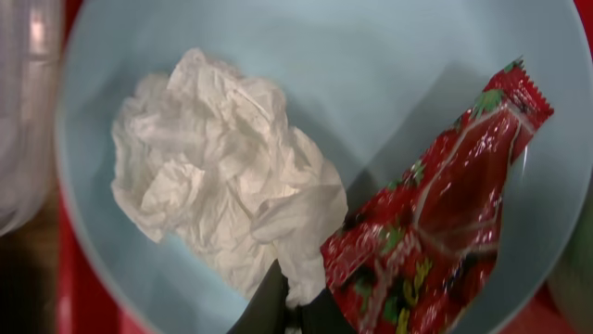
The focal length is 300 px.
The fingertips would draw even with the pale blue bowl at (382, 65) after a forward move of 5.7 cm.
With respect to the gripper tips, the lateral displacement of the pale blue bowl at (382, 65) is 3.5 cm right.
In the wrist camera image, the vertical offset of the pale blue bowl at (382, 65) from the gripper's pointing line is 5.6 cm up.
